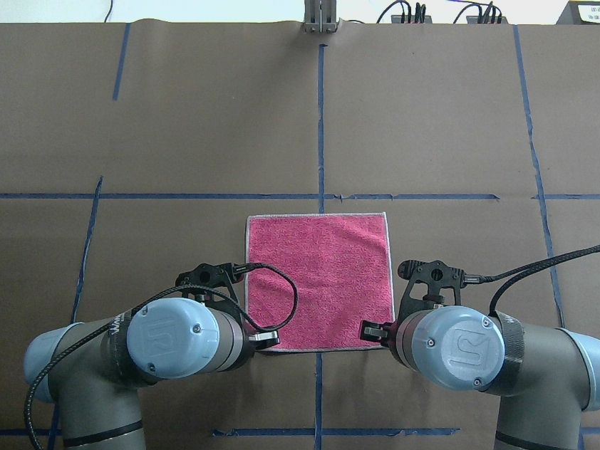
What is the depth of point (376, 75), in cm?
99.2
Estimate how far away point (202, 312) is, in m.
0.488
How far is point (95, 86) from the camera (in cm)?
97.8
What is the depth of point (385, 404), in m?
0.768
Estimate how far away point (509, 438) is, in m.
0.477
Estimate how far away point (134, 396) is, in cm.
51.3
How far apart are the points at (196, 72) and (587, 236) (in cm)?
79.7
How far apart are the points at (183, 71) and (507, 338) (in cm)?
82.3
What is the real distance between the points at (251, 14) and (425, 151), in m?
0.589
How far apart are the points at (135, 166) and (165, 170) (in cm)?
5.5
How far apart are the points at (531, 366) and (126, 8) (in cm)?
120.7
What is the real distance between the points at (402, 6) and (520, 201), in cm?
56.2
